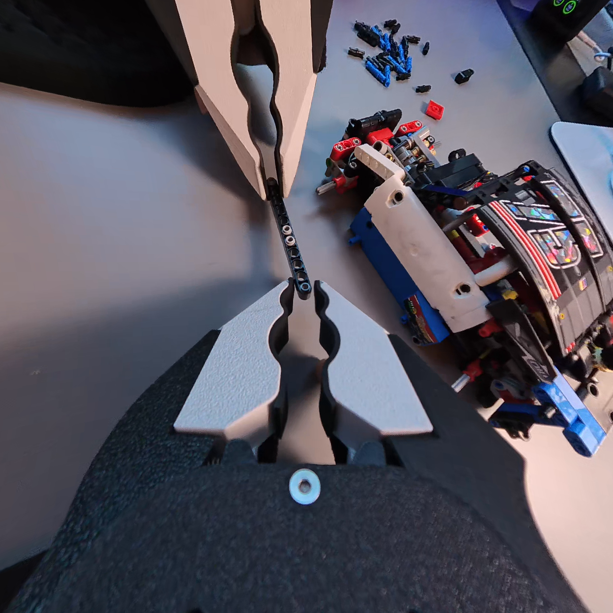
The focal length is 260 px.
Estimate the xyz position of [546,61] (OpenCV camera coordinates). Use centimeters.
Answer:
(33.4, -34.1, 35.8)

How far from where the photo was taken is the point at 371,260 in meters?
0.184

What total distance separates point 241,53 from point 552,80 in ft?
1.431

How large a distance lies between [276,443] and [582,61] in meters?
0.669

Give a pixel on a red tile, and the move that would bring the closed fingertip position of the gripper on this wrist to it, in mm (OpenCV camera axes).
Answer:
(434, 109), offset (127, -181, 102)

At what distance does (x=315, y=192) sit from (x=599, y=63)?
593mm

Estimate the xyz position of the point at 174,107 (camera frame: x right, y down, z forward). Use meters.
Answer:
(-0.095, -0.143, 0.184)

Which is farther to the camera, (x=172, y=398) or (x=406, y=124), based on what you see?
(x=406, y=124)

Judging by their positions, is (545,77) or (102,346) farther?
(545,77)

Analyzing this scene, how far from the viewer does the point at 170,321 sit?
0.465ft

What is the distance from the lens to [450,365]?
0.177 m

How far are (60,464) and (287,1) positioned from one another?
237 mm

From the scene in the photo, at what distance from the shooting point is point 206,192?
0.170 meters

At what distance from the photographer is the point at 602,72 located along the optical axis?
33.9 cm

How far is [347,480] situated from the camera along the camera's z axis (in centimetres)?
5.0

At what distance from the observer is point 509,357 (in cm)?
15.4

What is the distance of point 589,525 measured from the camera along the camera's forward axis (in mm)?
166
